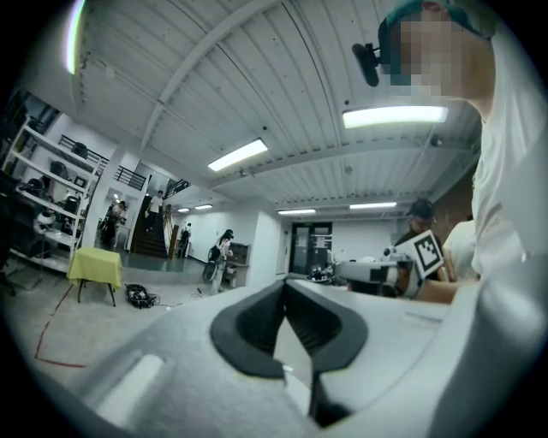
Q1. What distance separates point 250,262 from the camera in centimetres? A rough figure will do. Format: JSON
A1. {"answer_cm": 372}

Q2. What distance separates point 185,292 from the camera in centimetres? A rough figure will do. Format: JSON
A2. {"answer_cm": 229}

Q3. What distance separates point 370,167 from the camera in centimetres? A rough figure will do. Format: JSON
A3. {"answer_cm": 230}

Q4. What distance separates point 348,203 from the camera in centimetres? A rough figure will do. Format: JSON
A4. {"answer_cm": 368}

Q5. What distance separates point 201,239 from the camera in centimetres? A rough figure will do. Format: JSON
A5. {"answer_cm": 502}

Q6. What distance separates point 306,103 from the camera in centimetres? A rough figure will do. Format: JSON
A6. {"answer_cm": 134}

